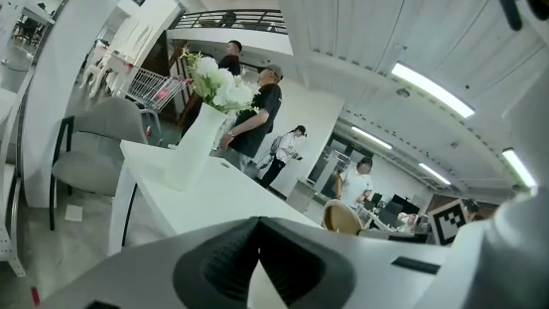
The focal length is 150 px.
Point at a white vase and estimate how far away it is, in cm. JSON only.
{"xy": [190, 157], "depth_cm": 36.3}
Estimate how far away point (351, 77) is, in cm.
237.5
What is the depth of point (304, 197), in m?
2.35
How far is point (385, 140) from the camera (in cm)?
328.4
